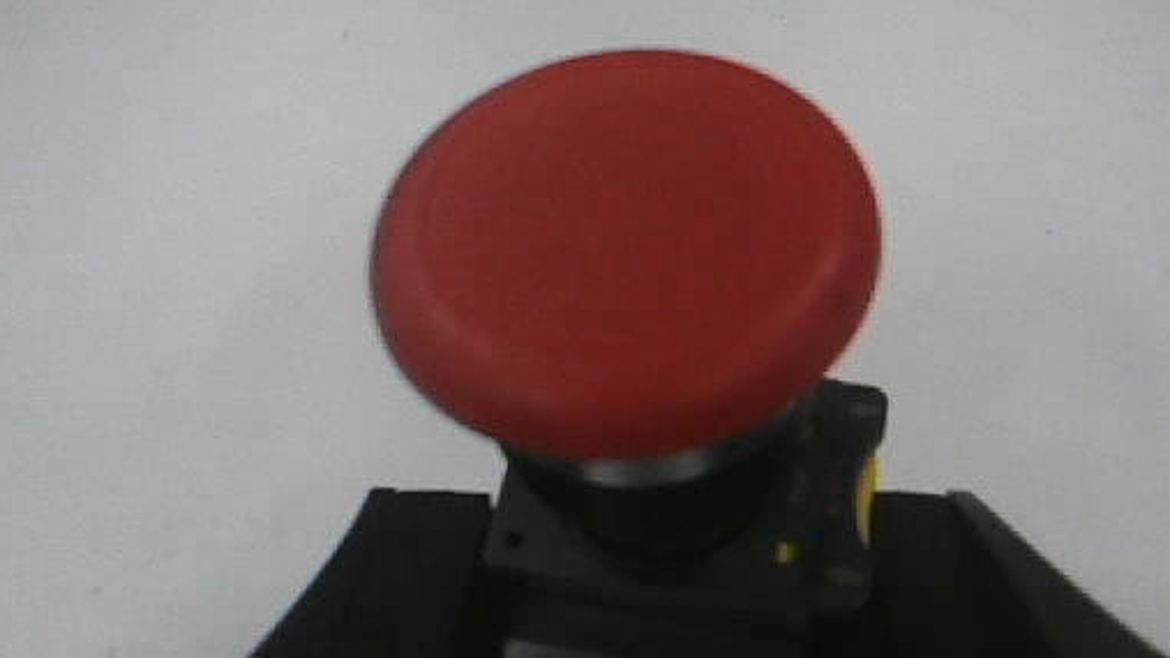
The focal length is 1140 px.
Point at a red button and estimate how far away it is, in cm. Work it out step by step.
Pixel: (626, 252)
Edges: (375, 255), (878, 255)
Size in pixels = 878 - 375 = 503 px
Physical size ~ 3.6 cm
Depth = focal length * physical size / size in pixels = 1140 * 3.6 / 503 = 8.2 cm
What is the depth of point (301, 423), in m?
0.167
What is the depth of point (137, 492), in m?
0.161
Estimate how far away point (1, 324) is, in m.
0.180
